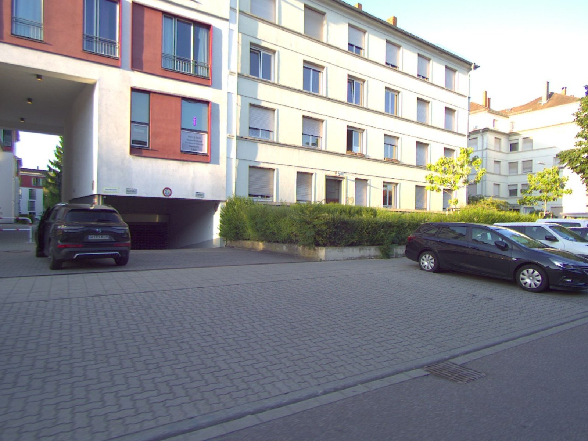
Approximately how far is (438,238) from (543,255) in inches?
100

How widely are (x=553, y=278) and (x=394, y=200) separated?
17.3 m

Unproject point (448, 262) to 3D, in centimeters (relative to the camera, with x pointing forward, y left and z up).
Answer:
(1046, -436, -114)

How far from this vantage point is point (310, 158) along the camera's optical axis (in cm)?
2076

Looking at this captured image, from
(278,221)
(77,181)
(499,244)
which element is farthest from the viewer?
(77,181)

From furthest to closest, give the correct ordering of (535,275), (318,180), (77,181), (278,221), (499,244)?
(318,180)
(77,181)
(278,221)
(499,244)
(535,275)

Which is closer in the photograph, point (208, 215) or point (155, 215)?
point (208, 215)

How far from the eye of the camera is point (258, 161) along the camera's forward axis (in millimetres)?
18685

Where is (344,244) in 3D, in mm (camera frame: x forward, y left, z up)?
(12791, -1747, -822)

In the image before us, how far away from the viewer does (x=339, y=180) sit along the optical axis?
2231 centimetres

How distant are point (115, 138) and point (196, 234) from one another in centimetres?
654

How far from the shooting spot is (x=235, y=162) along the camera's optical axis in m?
17.9

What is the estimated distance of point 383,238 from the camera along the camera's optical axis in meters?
13.5

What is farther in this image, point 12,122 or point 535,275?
point 12,122

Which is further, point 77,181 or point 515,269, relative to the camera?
point 77,181

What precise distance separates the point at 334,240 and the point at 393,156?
14.7 metres

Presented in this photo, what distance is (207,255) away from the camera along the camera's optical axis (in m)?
12.4

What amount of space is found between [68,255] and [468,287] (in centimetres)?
935

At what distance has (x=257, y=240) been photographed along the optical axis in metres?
15.3

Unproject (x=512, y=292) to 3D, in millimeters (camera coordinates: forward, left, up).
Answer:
(8265, -4807, -1527)

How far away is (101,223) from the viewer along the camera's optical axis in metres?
8.76

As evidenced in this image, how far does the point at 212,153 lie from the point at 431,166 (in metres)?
13.6

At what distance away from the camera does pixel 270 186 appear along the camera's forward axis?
1934 centimetres
